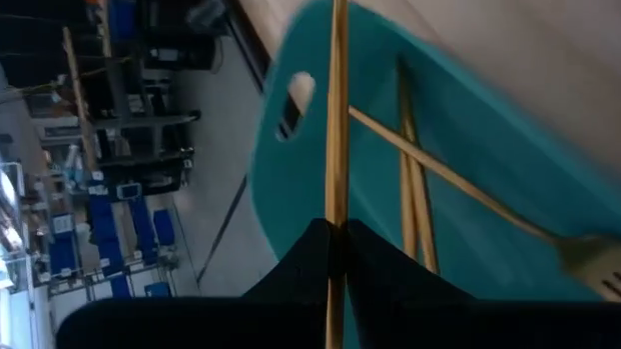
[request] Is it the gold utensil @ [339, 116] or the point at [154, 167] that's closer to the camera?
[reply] The gold utensil @ [339, 116].
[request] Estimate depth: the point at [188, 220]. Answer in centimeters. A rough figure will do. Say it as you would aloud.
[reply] Four hundred fourteen centimetres.
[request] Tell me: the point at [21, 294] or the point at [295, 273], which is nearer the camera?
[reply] The point at [295, 273].
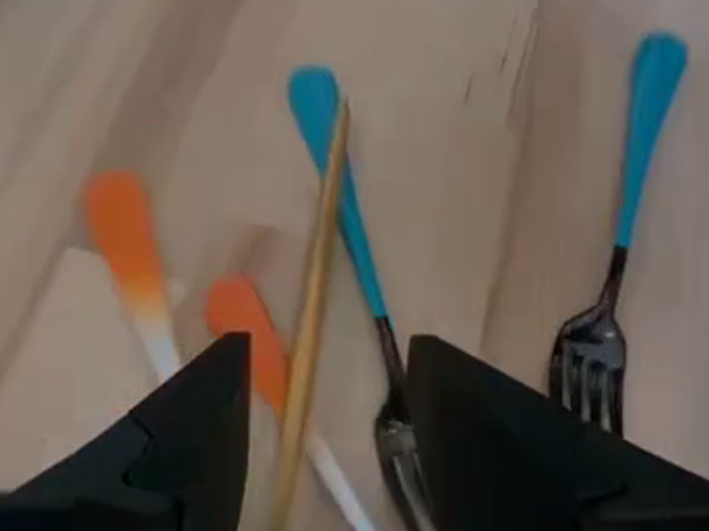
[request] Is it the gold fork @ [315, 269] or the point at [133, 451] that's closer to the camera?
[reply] The point at [133, 451].
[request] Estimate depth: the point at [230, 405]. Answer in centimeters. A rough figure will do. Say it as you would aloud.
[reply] Eight centimetres.
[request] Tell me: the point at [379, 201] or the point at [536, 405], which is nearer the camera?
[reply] The point at [536, 405].
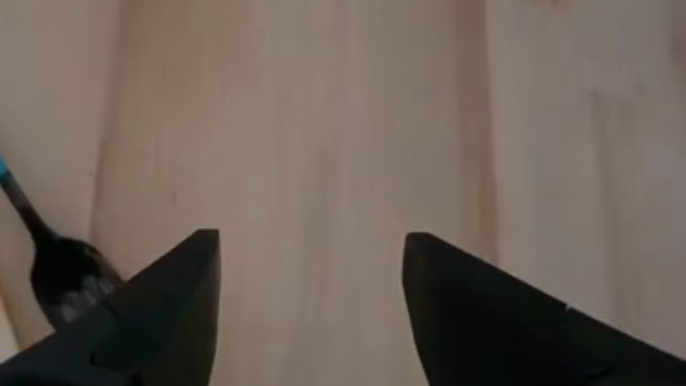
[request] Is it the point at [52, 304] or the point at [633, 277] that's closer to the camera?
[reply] The point at [52, 304].
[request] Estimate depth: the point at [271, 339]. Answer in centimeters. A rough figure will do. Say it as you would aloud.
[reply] Eighteen centimetres.
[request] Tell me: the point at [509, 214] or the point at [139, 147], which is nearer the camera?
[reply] The point at [139, 147].
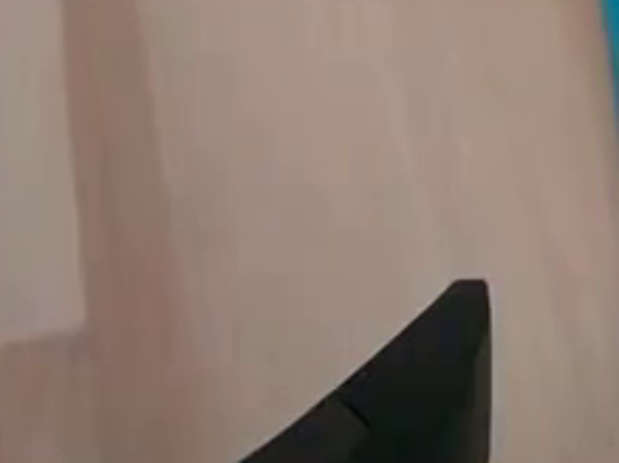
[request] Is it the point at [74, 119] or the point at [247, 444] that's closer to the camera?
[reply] The point at [247, 444].
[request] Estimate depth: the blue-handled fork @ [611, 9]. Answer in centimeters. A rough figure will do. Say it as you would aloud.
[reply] Sixteen centimetres.
